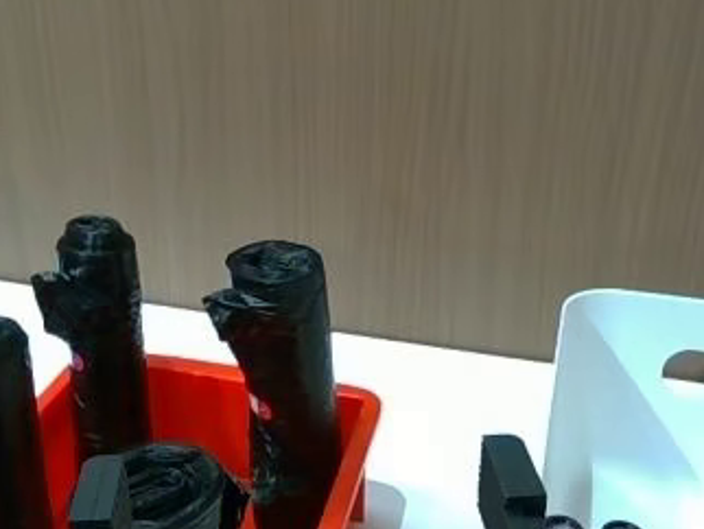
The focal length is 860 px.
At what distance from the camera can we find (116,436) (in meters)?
0.457

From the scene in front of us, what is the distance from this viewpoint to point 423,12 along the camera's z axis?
0.550m

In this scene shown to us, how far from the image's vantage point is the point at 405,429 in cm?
56.1

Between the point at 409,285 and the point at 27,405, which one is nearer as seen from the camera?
the point at 27,405

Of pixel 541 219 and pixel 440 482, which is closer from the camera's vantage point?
pixel 440 482

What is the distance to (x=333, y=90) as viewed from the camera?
58.7 centimetres

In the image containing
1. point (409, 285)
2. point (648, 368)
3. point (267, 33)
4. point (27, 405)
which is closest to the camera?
point (27, 405)

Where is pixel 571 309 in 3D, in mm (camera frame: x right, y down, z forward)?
(115, 23, 465)

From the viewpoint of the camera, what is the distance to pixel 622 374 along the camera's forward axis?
1.610 ft

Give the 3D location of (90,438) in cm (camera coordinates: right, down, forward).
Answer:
(-14.0, 9.3, 45.8)

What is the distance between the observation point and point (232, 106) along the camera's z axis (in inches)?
24.01

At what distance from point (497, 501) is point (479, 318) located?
0.485 metres

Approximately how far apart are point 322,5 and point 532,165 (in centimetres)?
17.5

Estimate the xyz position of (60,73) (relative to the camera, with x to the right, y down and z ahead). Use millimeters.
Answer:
(-222, -146, 632)

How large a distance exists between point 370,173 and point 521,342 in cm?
16.3

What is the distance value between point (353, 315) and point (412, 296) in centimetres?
5.0

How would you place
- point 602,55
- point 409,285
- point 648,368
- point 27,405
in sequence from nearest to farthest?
point 27,405 → point 648,368 → point 602,55 → point 409,285

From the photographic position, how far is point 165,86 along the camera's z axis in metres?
0.615

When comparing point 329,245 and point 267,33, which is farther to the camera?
point 329,245

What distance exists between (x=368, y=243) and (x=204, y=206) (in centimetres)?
12.9

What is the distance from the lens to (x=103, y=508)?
0.478 ft

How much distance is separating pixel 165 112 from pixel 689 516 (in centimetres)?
42.7

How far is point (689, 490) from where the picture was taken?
50.2 centimetres
